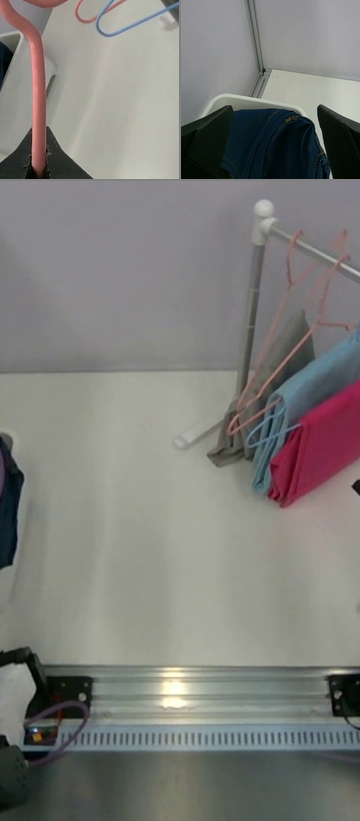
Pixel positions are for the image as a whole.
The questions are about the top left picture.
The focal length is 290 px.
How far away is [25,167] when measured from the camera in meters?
0.089

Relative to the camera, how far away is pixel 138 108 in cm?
63.9

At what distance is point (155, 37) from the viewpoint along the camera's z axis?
0.692m

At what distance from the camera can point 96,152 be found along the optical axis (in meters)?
0.655

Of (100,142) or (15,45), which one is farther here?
(15,45)

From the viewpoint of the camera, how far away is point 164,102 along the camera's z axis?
605 mm

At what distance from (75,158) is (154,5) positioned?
0.420 meters

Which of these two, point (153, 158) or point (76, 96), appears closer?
point (153, 158)

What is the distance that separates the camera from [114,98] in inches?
27.18

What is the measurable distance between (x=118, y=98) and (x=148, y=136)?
0.127 metres

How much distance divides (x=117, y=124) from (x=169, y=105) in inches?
4.81

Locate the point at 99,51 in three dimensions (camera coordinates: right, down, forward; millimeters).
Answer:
(25, -104, 794)

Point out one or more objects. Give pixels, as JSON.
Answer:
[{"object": "pink hanger", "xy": [35, 80]}, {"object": "blue hanger", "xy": [150, 17]}]

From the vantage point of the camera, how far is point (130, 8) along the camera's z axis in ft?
2.582

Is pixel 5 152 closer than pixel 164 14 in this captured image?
No

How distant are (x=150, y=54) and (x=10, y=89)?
0.354m

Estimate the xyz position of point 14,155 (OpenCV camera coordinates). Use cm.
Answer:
(-2.6, 2.3, 9.8)

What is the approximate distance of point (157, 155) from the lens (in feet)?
1.858
